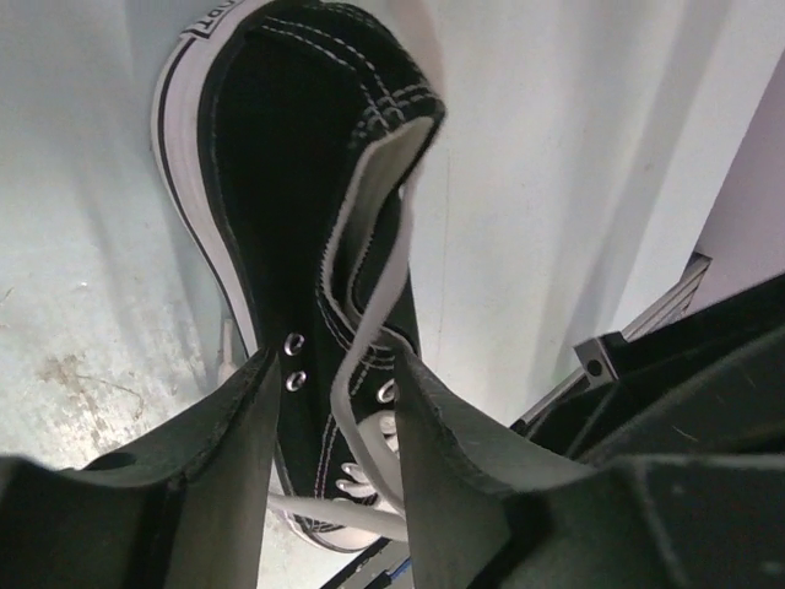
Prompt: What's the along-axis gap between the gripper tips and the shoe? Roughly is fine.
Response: 0.02 metres

